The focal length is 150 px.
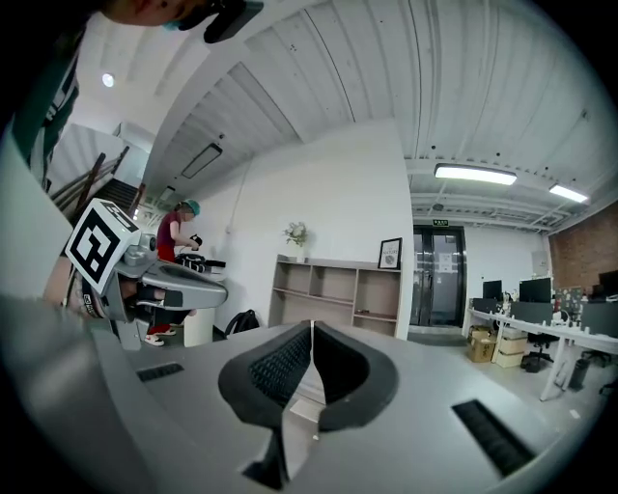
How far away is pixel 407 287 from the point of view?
0.825 metres

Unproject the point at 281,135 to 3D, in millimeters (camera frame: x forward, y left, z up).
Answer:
(1685, 415, 1584)

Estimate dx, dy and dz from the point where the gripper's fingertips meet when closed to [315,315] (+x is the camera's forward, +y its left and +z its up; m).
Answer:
(0.949, -0.036, -0.446)

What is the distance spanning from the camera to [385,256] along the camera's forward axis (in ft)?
2.924

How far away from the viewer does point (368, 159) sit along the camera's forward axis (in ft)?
3.766

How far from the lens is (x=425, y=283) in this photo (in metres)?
2.985

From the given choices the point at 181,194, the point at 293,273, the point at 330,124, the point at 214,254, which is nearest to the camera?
the point at 293,273

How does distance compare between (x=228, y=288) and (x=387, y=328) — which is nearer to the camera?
(x=387, y=328)

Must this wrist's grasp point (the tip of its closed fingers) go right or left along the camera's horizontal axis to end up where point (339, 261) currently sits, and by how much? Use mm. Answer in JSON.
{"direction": "right", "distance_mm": 214}

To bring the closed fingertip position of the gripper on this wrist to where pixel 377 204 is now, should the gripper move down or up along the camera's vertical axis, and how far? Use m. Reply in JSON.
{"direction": "up", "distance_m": 0.406}

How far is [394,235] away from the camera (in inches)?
36.75

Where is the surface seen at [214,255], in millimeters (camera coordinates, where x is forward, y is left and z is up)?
(1840, 1370, -75)

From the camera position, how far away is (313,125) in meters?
1.477

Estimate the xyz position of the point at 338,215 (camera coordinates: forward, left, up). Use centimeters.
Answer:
(115.3, -21.9, 27.9)

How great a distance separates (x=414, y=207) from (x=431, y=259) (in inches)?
54.20

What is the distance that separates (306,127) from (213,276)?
6.685 ft

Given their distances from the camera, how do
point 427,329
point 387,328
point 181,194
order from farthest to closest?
point 181,194 > point 427,329 > point 387,328

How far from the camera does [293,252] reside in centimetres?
126.3

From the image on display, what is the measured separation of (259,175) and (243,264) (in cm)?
122.3

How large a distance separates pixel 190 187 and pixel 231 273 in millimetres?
3237

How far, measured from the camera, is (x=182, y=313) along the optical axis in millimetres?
151

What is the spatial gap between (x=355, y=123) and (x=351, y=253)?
1535mm

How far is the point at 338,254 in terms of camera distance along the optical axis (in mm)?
1082

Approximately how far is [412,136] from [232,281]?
2854 mm

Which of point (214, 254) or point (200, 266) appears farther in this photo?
point (214, 254)

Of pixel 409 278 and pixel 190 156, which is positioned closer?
pixel 409 278

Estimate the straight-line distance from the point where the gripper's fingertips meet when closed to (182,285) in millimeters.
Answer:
133
